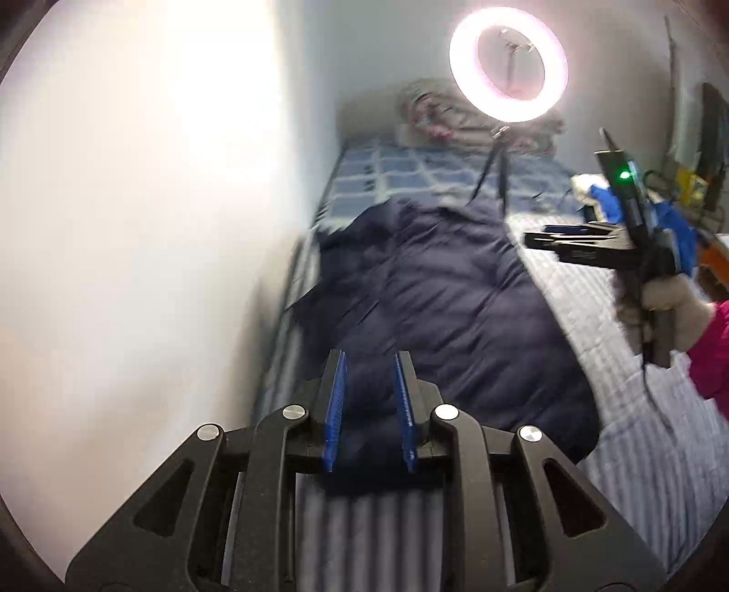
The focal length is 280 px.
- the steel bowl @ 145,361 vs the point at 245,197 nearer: Not found.
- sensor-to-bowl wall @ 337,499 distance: Bowl wall not visible.
- estimated 3D distance, the point at 310,170 to the wall @ 136,227: 0.539 metres.
